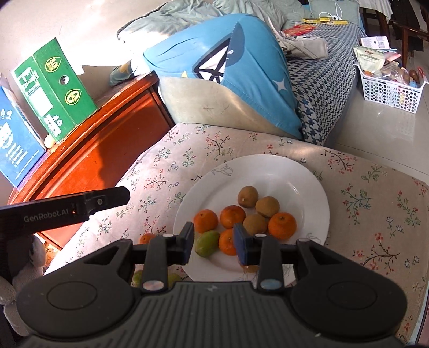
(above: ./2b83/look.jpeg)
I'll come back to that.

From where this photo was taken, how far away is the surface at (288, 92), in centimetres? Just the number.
28.8
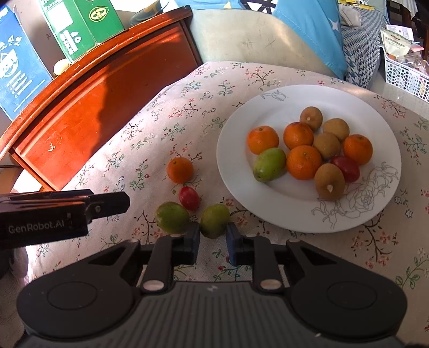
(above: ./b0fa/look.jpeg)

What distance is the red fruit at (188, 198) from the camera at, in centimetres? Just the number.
19.3
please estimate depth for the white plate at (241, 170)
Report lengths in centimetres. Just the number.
19.6
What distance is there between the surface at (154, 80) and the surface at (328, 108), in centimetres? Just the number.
34.2
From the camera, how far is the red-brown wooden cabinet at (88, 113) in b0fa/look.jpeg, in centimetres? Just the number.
31.3
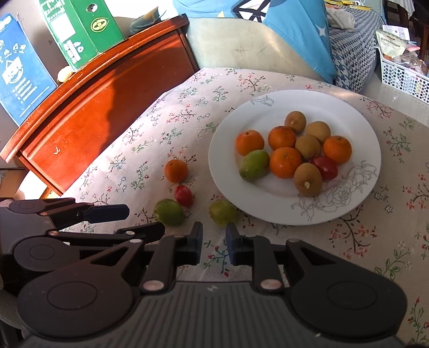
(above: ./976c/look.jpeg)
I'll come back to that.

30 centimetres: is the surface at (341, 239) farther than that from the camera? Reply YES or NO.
NO.
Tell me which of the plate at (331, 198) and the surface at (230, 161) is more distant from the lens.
surface at (230, 161)
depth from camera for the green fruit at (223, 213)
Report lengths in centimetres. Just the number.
18.5
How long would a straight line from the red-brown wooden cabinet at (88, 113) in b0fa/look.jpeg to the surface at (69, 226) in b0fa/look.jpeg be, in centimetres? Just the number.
31.4
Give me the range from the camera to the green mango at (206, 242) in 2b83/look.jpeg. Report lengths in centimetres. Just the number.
22.5
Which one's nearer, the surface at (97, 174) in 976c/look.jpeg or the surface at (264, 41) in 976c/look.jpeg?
surface at (264, 41) in 976c/look.jpeg
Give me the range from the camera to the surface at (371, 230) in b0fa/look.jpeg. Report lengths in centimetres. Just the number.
12.6
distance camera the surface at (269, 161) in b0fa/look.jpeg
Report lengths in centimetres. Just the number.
16.9
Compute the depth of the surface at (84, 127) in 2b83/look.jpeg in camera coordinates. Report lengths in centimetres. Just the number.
34.5
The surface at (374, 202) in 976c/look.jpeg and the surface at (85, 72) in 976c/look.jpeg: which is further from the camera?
surface at (85, 72) in 976c/look.jpeg
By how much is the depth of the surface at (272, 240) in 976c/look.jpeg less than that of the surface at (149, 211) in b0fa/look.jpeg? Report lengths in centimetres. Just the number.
4.9
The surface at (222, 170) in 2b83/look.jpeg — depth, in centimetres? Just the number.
31.5
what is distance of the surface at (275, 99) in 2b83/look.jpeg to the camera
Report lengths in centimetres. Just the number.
28.6
